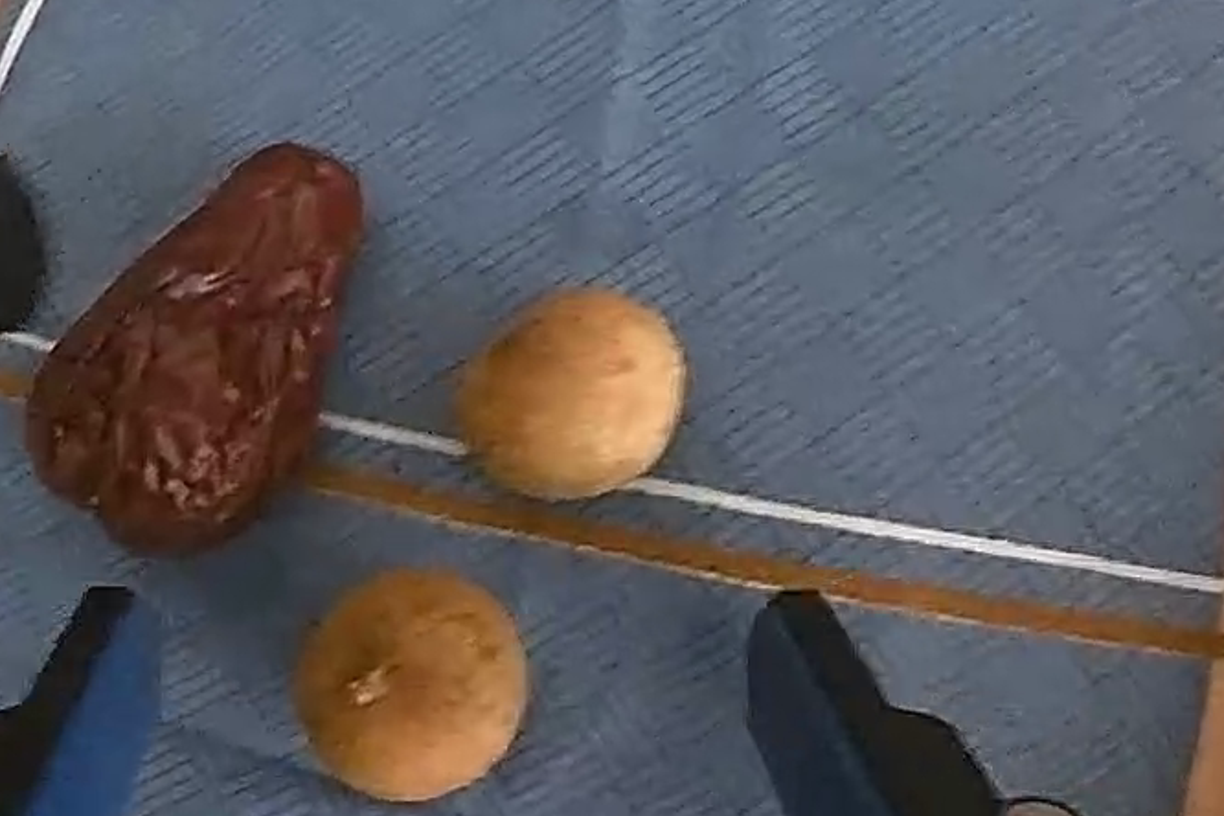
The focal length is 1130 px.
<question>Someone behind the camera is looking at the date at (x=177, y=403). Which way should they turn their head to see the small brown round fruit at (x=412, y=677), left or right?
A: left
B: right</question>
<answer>B: right</answer>
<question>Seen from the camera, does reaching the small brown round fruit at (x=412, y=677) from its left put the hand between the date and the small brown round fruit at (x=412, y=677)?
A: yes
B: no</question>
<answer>A: yes</answer>
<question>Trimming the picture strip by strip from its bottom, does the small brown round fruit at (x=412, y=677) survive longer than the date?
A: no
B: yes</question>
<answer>A: no</answer>
